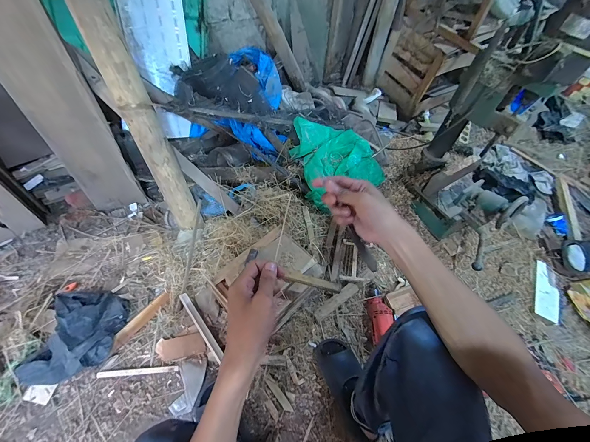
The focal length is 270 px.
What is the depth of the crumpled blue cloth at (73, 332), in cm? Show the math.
Opposite edges: (102, 290), (50, 385)
Real size ≈ 29.3 cm
Apparent size = √((102 − 50)² + (385 − 290)²) = 108 px
Depth = focal length × real size ÷ apparent size = 270 × 29.3 ÷ 108 = 73.2 cm
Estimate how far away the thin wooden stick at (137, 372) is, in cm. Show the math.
Opposite edges: (96, 375), (178, 368)
Real size ≈ 22.0 cm
Apparent size = √((178 − 96)² + (375 − 368)²) = 82 px
Depth = focal length × real size ÷ apparent size = 270 × 22.0 ÷ 82 = 72.4 cm
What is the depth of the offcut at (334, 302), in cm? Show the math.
Opposite edges: (315, 318), (356, 284)
Real size ≈ 17.1 cm
Apparent size = √((356 − 315)² + (318 − 284)²) = 53 px
Depth = focal length × real size ÷ apparent size = 270 × 17.1 ÷ 53 = 87.1 cm
